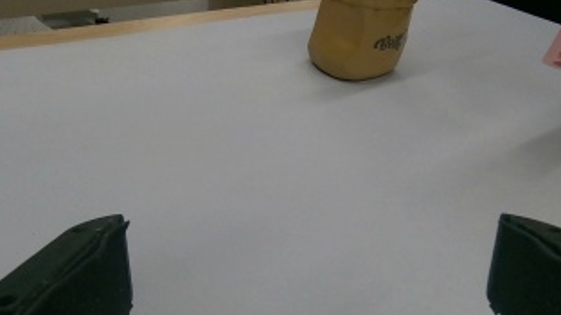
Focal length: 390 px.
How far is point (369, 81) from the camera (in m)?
0.340
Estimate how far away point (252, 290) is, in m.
0.173
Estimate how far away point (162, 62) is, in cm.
33.7
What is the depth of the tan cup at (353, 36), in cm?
32.4
